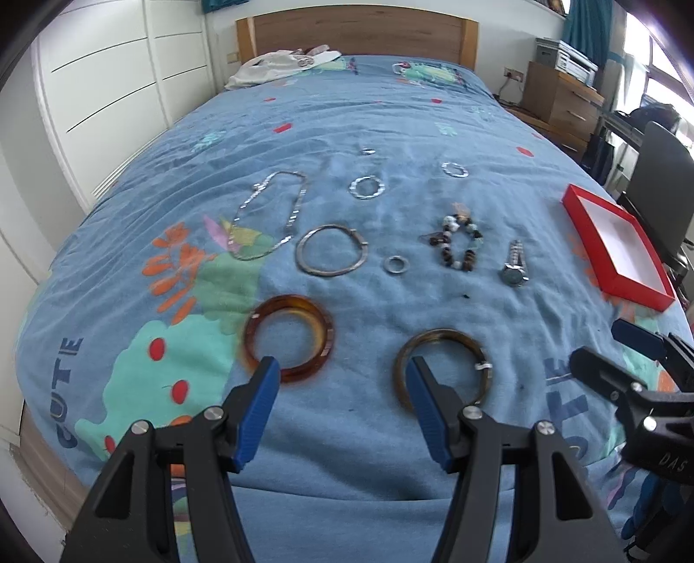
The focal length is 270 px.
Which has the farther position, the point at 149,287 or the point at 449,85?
the point at 449,85

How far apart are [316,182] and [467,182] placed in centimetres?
20.8

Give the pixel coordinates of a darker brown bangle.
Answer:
[443,368]

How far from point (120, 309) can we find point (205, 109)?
0.953 meters

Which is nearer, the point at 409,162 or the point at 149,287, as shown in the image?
the point at 149,287

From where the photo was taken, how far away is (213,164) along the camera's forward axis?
0.373 meters

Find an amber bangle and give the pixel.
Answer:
[289,338]

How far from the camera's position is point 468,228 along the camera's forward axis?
26.7 centimetres

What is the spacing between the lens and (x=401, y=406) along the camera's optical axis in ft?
0.573

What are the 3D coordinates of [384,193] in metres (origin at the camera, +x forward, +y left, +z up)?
(0.307, -0.050, 0.120)

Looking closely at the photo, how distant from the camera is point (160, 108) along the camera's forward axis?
89.2cm

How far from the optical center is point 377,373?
7.51 inches

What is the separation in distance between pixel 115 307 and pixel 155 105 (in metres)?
1.350

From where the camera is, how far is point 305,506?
13.2 cm

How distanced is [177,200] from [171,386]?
27.7cm

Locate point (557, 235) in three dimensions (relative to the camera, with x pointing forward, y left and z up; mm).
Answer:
(266, -286, 75)

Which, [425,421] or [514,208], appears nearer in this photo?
[425,421]

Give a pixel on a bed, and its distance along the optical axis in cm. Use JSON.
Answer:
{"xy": [347, 121], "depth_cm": 46.6}

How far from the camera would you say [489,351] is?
19.1cm

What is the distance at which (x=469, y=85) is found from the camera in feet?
3.072
